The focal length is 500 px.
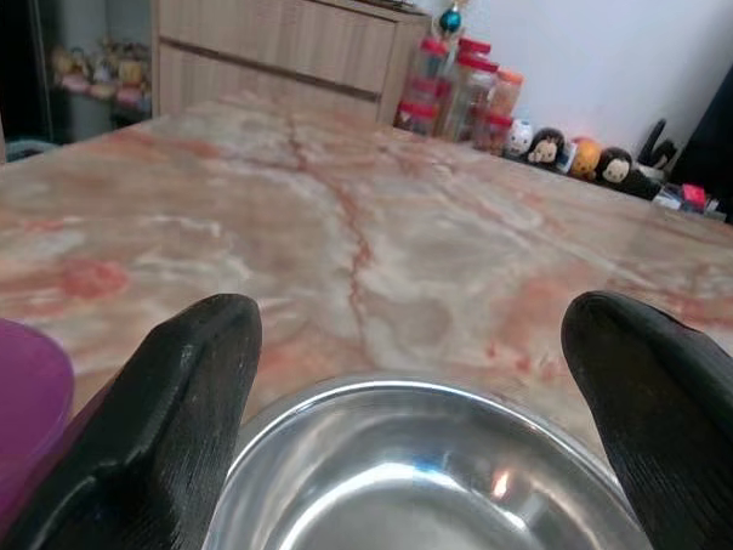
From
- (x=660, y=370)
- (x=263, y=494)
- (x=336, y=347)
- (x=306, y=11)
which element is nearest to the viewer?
(x=660, y=370)

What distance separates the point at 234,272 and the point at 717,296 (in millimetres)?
500

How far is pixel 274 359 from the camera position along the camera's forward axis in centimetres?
28.5

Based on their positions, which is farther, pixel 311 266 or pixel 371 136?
pixel 371 136

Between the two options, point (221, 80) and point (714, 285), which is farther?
point (221, 80)

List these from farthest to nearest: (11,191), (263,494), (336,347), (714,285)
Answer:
(714,285), (11,191), (336,347), (263,494)

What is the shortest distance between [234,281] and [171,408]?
0.955 feet

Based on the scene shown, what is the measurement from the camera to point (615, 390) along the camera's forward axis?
3.31 inches

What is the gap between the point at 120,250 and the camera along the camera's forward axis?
34.8cm

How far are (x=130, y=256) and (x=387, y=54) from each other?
2.792 ft

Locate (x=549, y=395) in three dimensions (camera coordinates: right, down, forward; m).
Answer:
(0.116, 0.077, 0.312)

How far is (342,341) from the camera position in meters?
0.31

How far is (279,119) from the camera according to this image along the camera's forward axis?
73.0 centimetres

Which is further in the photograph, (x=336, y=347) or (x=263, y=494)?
(x=336, y=347)

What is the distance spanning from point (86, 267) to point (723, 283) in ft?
2.09

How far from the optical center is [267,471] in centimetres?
18.3

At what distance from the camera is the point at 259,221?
431 millimetres

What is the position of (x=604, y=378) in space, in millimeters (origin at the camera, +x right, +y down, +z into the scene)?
(43, 19, 88)

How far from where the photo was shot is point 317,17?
1.02 meters

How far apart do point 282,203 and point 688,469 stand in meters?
0.44

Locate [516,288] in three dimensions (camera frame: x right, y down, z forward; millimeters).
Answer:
(131, 12, 429)

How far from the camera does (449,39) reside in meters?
1.45

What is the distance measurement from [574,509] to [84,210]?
0.38 meters
